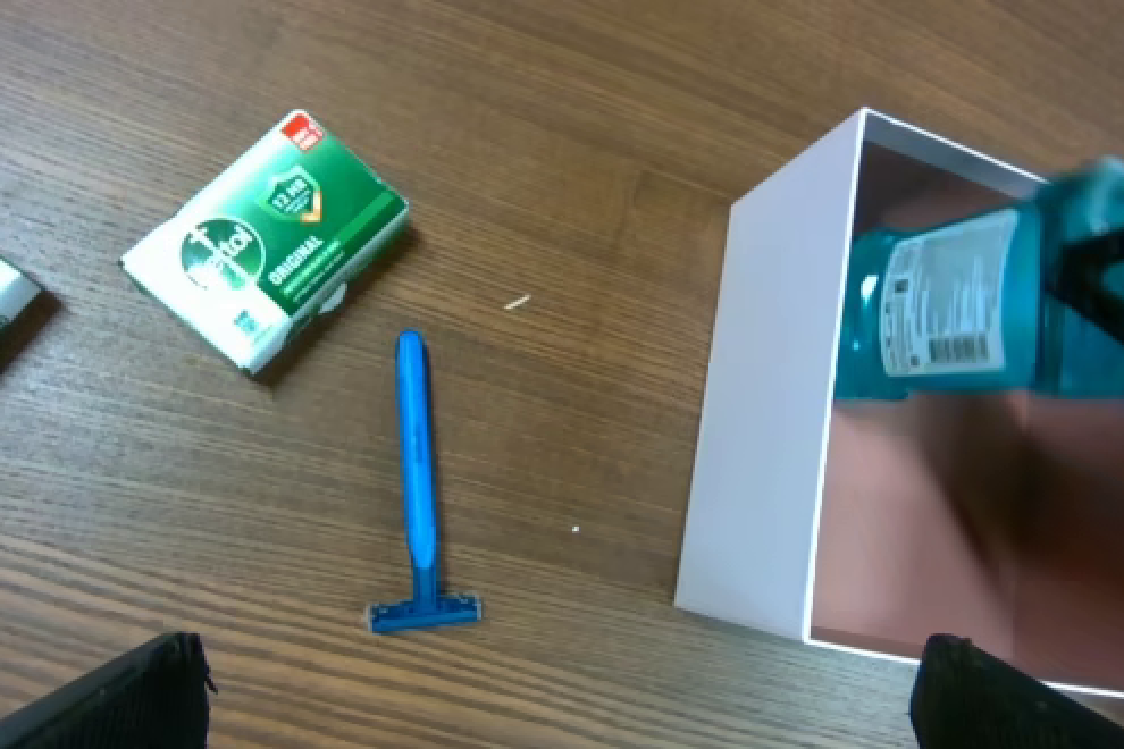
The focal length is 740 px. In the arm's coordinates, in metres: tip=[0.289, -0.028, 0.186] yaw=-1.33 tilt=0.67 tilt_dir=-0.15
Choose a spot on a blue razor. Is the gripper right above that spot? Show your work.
Blue razor: at (434, 609)
Going straight down, the gripper lands at: (412, 576)
Gap right in the image ≈ 0.008 m
Gap up in the image ≈ -0.012 m
Image right, in the arm's axes = (cos(yaw), sin(yaw)) = (cos(-1.33), sin(-1.33)) = (0.238, -0.971)
Image up, in the arm's axes = (-sin(yaw), cos(yaw)) = (0.971, 0.238)
Move = gap right × image right + gap up × image up = 0.008 × (0.238, -0.971) + (-0.012) × (0.971, 0.238) = (-0.010, -0.011) m
New position = tip + move = (0.289, -0.028) + (-0.010, -0.011) = (0.279, -0.039) m
Distance to move = √((-0.010)² + (-0.011)²) = 0.015 m
Lined up (within 0.02 m)? 0.015 < 0.02, so yes
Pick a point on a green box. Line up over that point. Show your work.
Green box: at (273, 239)
Going straight down, the gripper lands at: (412, 576)
Gap right in the image ≈ -0.056 m
Gap up in the image ≈ 0.118 m
Image right, in the arm's axes = (cos(yaw), sin(yaw)) = (cos(-1.33), sin(-1.33)) = (0.238, -0.971)
Image up, in the arm's axes = (-sin(yaw), cos(yaw)) = (0.971, 0.238)
Move = gap right × image right + gap up × image up = -0.056 × (0.238, -0.971) + 0.118 × (0.971, 0.238) = (0.101, 0.082) m
New position = tip + move = (0.289, -0.028) + (0.101, 0.082) = (0.390, 0.054) m
Distance to move = √(0.101² + 0.082²) = 0.130 m
Lined up before the move (within 0.02 m)? 0.130 ≥ 0.02, so no
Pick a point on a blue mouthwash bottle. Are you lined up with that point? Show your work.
Blue mouthwash bottle: at (954, 325)
Going straight down, the gripper lands at: (412, 576)
Gap right in the image ≈ 0.180 m
Gap up in the image ≈ 0.092 m
Image right, in the arm's axes = (cos(yaw), sin(yaw)) = (cos(-1.33), sin(-1.33)) = (0.238, -0.971)
Image up, in the arm's axes = (-sin(yaw), cos(yaw)) = (0.971, 0.238)
Move = gap right × image right + gap up × image up = 0.180 × (0.238, -0.971) + 0.092 × (0.971, 0.238) = (0.132, -0.153) m
New position = tip + move = (0.289, -0.028) + (0.132, -0.153) = (0.421, -0.181) m
Distance to move = √(0.132² + (-0.153)²) = 0.202 m
Lined up (within 0.02 m)? 0.202 ≥ 0.02, so no
